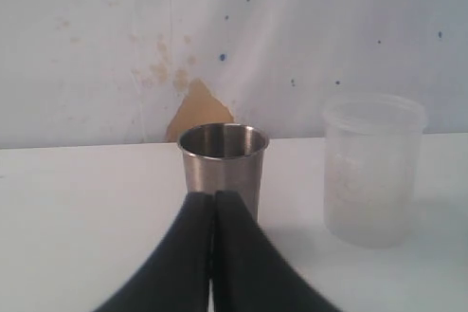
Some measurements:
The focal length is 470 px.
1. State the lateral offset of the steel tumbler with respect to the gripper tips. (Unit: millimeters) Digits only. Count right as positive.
15
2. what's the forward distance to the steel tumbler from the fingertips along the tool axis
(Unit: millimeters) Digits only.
254
